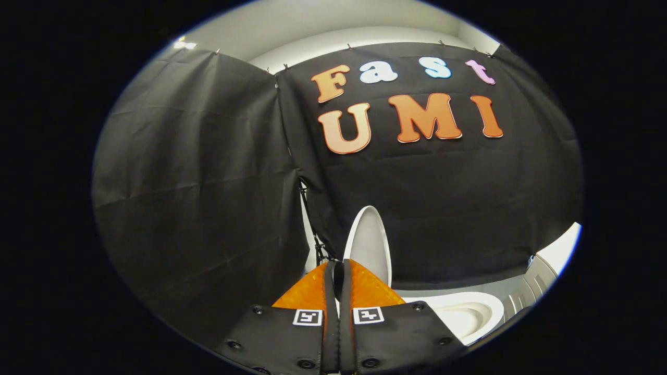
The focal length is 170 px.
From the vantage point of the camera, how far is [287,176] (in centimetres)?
100.6

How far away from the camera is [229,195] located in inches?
24.90

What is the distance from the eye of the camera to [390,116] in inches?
31.20

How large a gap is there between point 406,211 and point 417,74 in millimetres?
918

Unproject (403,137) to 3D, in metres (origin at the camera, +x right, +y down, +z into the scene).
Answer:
(0.331, -0.336, 0.797)

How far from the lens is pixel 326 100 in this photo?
891 millimetres

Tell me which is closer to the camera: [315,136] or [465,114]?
[465,114]

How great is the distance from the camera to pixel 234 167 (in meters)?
0.667

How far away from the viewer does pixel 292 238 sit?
98.3cm

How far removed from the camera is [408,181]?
84.8 cm

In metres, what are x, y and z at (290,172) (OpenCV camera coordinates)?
(-0.305, -0.156, 1.027)

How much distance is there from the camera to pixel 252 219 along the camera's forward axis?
0.747 metres

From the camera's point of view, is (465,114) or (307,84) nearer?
(465,114)

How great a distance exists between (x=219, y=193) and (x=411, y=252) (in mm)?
1092

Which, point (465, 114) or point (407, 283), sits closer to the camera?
point (465, 114)

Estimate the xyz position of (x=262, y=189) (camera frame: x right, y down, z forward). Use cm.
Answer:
(-39.7, -3.0, 81.7)

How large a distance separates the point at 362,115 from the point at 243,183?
740mm

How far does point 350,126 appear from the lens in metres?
0.888

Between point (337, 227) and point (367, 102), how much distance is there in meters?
0.929

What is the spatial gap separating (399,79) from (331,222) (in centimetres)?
112.4

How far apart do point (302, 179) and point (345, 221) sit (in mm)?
414
